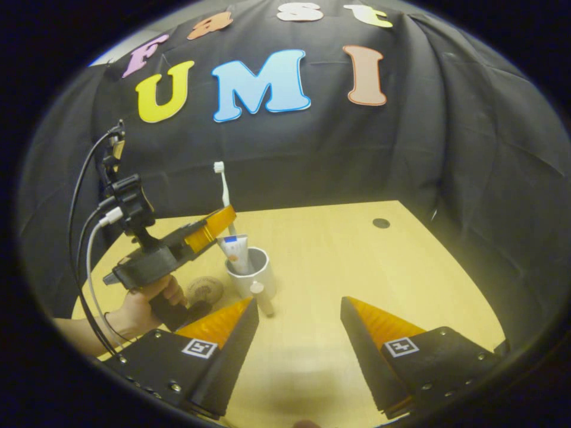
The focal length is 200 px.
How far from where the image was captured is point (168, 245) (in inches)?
7.34

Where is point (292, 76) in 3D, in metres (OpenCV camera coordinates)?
(0.008, -0.539, 0.497)

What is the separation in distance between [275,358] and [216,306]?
151mm

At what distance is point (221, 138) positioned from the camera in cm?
63.0

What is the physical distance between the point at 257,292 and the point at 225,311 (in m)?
0.124

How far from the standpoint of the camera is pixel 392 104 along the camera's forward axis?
489mm

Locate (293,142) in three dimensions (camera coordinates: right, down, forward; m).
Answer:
(0.023, -0.275, 0.614)

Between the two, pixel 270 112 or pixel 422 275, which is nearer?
pixel 422 275

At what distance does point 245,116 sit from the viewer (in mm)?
587

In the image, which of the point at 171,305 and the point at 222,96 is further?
the point at 222,96

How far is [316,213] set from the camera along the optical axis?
1.919 feet

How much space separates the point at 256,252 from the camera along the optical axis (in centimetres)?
32.5

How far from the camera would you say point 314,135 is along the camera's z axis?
23.34 inches

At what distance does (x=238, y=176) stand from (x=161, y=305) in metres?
0.578

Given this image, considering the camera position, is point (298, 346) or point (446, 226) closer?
point (298, 346)

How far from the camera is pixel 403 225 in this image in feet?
1.545

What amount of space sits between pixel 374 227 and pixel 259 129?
51.7 cm

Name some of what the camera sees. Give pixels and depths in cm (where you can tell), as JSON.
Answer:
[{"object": "toothbrush", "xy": [223, 188]}, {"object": "small round brown coaster", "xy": [204, 289], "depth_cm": 33.4}, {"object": "white round cup", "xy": [259, 276], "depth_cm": 27.0}]
